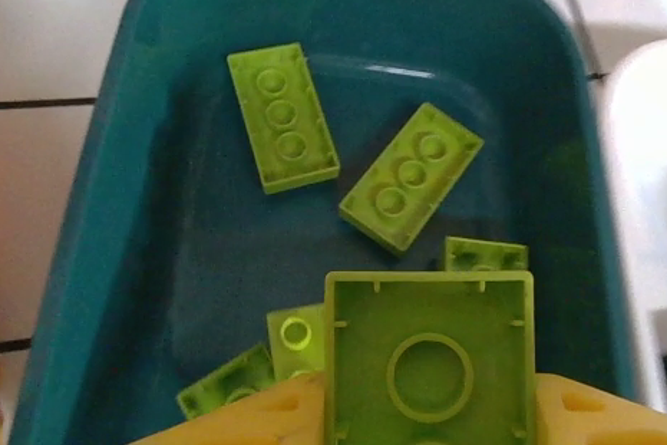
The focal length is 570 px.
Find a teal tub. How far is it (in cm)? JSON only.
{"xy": [175, 260], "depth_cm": 21.5}
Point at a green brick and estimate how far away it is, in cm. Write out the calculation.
Location: (296, 155)
Opposite edges: (245, 126), (318, 106)
Apparent size = sqrt((318 - 245)^2 + (126 - 106)^2) = 76 px
Actual size ≈ 3.1 cm
Depth = focal length * actual size / apparent size = 570 * 3.1 / 76 = 23.2 cm
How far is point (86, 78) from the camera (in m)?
0.244
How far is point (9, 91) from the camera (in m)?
0.235
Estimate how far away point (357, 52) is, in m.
0.260
